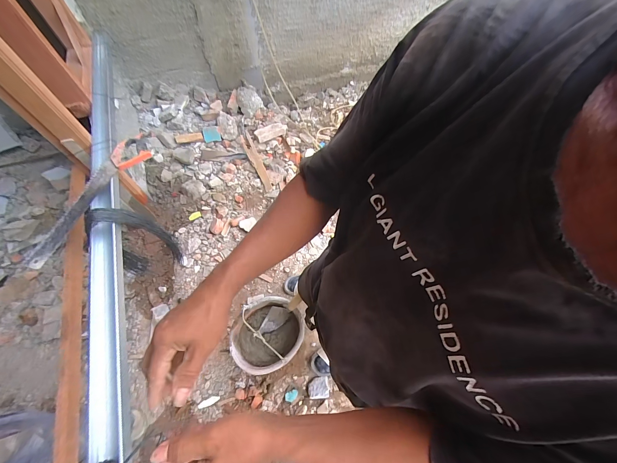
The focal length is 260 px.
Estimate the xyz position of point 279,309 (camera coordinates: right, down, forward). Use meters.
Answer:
(-0.116, 0.317, 1.065)

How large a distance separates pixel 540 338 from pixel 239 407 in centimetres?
115.4

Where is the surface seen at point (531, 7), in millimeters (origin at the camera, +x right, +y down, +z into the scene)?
(141, -141, 166)

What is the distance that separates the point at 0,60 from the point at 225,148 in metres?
0.988

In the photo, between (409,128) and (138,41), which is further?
(138,41)

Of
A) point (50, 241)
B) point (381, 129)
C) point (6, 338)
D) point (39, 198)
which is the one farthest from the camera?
point (39, 198)

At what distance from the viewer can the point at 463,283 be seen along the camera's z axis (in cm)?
19.5

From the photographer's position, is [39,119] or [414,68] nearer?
[414,68]

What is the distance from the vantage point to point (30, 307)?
118.2cm

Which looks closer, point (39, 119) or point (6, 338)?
point (39, 119)

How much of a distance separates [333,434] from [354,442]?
0.075 feet

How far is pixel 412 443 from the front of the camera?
0.873ft

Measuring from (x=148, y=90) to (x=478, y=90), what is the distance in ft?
6.810

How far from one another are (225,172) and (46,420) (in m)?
1.228

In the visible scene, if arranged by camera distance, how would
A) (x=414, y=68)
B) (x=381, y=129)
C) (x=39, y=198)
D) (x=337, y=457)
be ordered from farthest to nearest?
1. (x=39, y=198)
2. (x=337, y=457)
3. (x=381, y=129)
4. (x=414, y=68)

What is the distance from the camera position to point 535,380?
16.5 cm

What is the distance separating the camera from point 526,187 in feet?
0.506

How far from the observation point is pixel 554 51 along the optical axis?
150mm

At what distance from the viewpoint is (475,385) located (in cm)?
20.0

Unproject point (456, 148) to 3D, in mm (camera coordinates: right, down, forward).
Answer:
(105, -59, 186)

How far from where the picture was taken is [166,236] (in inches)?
39.43

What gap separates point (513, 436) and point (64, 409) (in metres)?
0.950

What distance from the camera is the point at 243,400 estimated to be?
1.045 m
